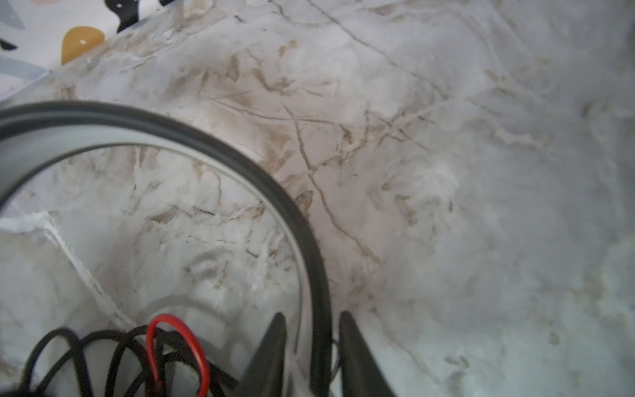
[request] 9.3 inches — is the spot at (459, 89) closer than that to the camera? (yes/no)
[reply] yes
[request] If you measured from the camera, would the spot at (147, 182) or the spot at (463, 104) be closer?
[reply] the spot at (463, 104)
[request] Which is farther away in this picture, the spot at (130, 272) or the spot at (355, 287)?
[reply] the spot at (130, 272)
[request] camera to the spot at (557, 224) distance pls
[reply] 3.8 inches
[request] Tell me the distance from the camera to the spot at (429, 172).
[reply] 4.4 inches
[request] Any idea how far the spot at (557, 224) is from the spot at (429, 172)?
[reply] 2.2 inches
